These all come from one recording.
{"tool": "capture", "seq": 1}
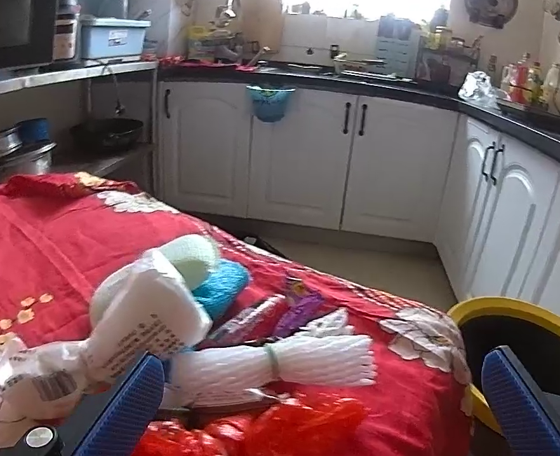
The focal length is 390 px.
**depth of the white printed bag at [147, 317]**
The camera is 8.8 inches from the white printed bag at [147, 317].

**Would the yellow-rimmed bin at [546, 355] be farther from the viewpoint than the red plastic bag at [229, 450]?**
yes

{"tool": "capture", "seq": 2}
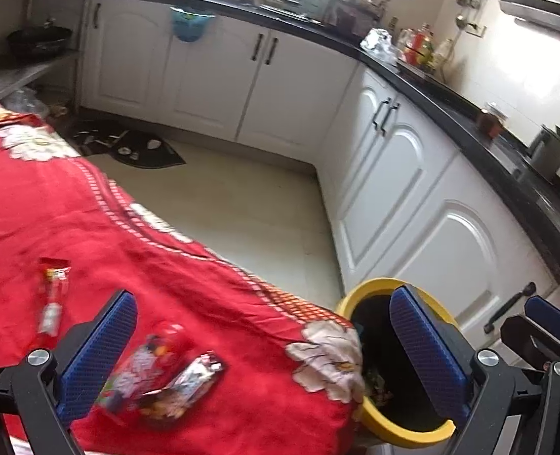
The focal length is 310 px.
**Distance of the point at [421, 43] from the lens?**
51.2 inches or so.

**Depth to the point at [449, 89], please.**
Maybe 33.7 inches.

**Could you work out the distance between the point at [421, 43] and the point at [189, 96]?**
48.0 inches

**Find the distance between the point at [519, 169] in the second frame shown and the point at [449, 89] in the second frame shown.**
About 17.2 inches.

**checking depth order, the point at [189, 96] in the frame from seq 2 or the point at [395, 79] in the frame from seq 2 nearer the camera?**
The point at [395, 79] in the frame from seq 2 is nearer.

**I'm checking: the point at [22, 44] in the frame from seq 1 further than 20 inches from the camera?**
yes

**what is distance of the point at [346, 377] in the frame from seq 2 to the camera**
Estimated at 10.7 inches.

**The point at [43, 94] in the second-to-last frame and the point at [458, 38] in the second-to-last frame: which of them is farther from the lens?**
The point at [458, 38] in the second-to-last frame is further.

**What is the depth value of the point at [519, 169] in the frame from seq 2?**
About 22.3 inches.

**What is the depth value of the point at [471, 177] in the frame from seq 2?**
It's 22.4 inches away.

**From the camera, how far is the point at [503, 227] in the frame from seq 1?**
Roughly 37.1 inches.

